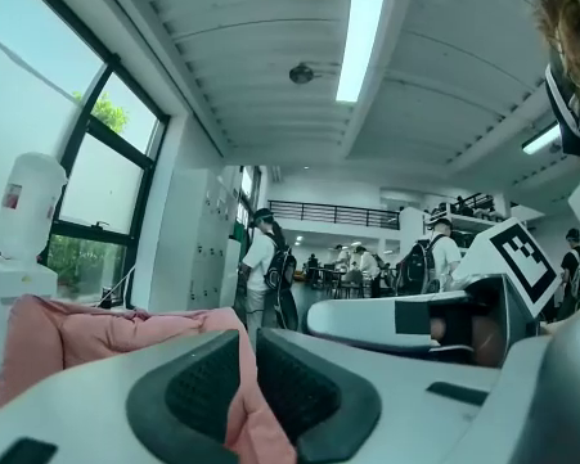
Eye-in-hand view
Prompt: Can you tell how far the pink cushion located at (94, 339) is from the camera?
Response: ~0.9 feet

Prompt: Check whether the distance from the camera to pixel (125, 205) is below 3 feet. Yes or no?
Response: no

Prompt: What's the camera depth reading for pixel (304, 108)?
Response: ~7.5 feet

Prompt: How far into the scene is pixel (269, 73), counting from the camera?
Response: ~5.7 feet

